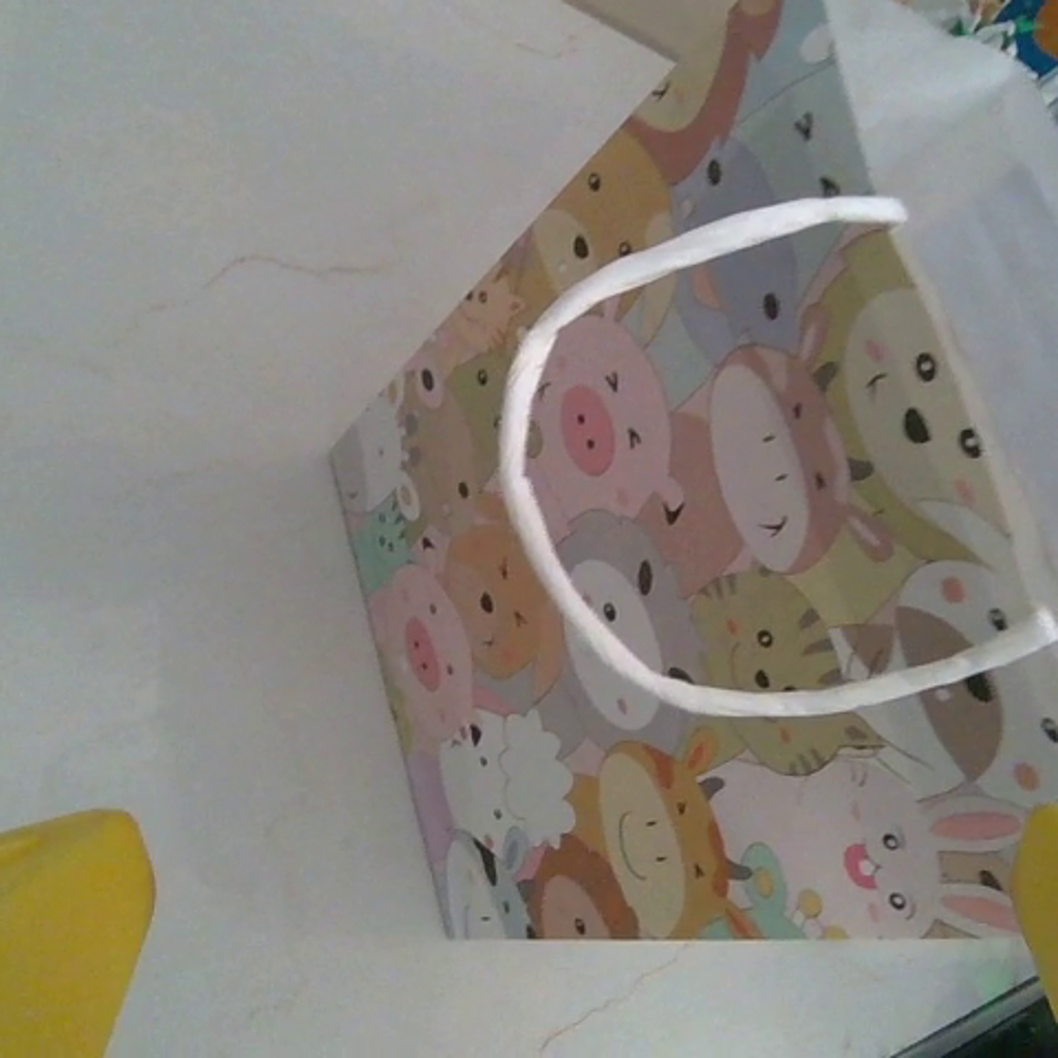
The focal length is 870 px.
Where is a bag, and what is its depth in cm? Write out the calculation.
Location: (812, 490)
Edges: (683, 63), (899, 936)
Size in the image = sqrt((899 - 683)**2 + (936 - 63)**2) = 899 px
Real size ~ 21.1 cm
Distance = focal length * real size / size in the image = 870 * 21.1 / 899 = 20.4 cm
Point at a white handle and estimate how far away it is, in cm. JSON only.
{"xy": [704, 247], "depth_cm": 14.6}
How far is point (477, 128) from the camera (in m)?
0.514
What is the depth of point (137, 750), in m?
0.295
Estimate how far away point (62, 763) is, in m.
0.280
